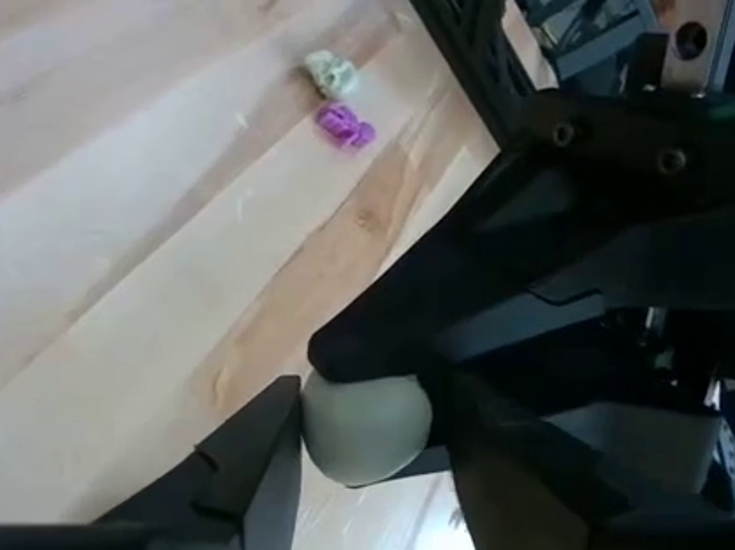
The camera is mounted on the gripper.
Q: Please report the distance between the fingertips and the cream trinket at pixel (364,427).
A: Something like 13 mm.
